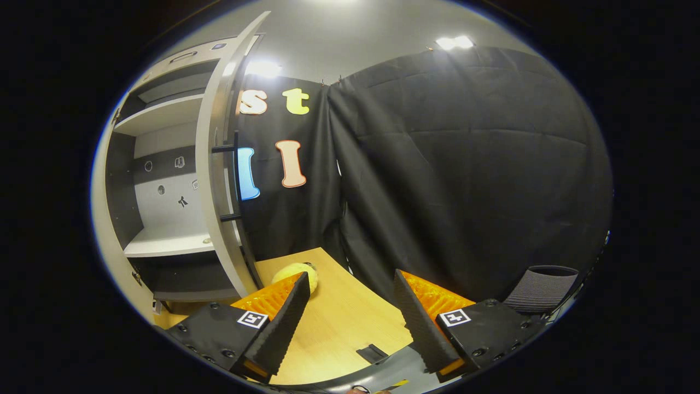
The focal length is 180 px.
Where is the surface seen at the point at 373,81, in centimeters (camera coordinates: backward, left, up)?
(-79.8, -13.2, 80.1)

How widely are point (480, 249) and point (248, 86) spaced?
1553mm

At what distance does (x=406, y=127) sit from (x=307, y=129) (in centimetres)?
61.6

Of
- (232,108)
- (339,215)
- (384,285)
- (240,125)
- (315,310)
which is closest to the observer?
(232,108)

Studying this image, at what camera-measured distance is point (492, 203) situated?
1.695ft

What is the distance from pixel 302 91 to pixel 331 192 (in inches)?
34.05

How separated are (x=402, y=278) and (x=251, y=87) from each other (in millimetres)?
1215

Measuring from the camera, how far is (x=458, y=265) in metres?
0.628

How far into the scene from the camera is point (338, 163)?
1060mm

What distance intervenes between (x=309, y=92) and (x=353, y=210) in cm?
100.4

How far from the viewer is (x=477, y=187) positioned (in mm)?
555

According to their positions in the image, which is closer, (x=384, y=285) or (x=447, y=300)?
(x=447, y=300)

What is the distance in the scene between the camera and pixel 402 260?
80.5 cm

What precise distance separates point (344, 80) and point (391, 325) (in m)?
1.531

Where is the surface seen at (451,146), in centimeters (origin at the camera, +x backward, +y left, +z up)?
(-60.0, -41.4, 25.2)

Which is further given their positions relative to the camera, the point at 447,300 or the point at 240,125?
the point at 240,125

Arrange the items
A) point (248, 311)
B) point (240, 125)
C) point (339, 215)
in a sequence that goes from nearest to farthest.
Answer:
point (248, 311) → point (240, 125) → point (339, 215)

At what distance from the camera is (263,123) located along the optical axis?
2.621ft

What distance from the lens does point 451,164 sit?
0.616 m

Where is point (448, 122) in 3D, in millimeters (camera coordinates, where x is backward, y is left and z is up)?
(-583, -411, 377)

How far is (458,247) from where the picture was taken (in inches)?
24.87

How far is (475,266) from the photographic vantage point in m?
0.572

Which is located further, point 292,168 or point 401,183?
point 292,168
